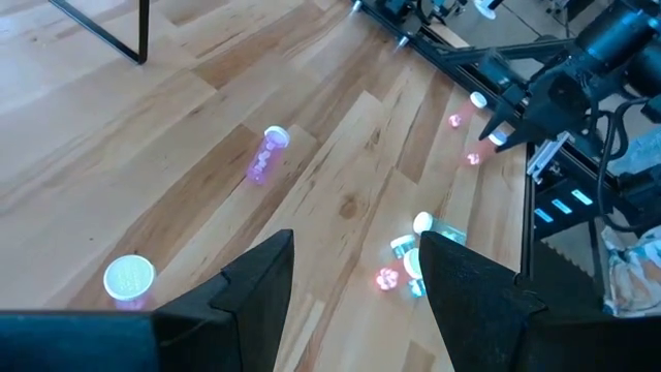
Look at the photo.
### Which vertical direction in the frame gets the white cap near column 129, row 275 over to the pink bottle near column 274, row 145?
Up.

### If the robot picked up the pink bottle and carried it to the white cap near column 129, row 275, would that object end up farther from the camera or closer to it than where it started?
Closer.

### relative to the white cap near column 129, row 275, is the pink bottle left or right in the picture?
Right.

